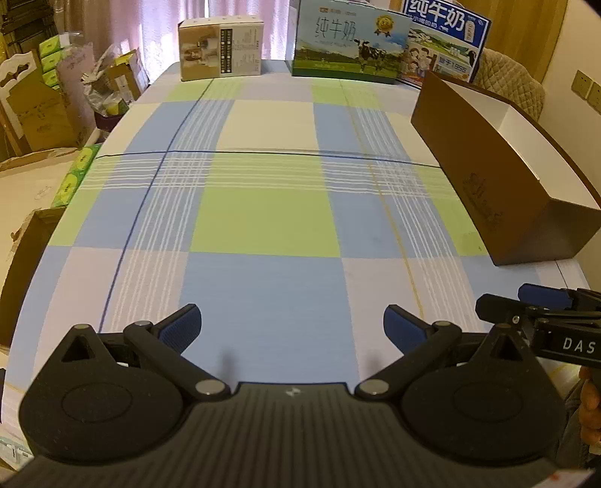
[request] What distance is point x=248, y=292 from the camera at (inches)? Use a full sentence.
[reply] The depth of point x=248, y=292 is 9.3 inches.
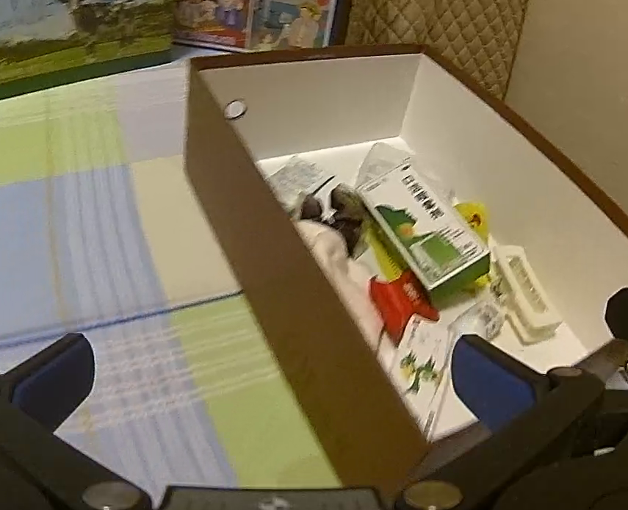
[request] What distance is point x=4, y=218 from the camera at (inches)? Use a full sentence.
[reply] The depth of point x=4, y=218 is 16.0 inches.
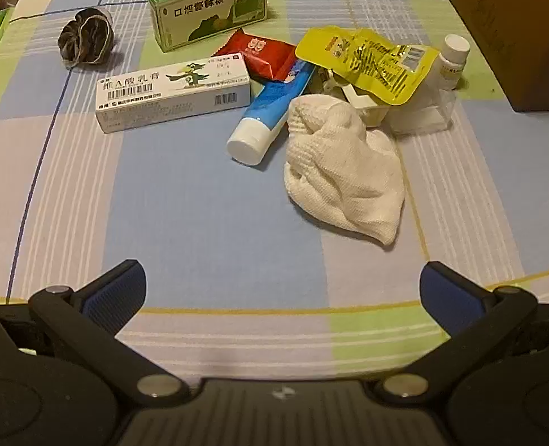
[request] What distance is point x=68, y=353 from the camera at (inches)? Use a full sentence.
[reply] The depth of point x=68, y=353 is 3.0 inches.
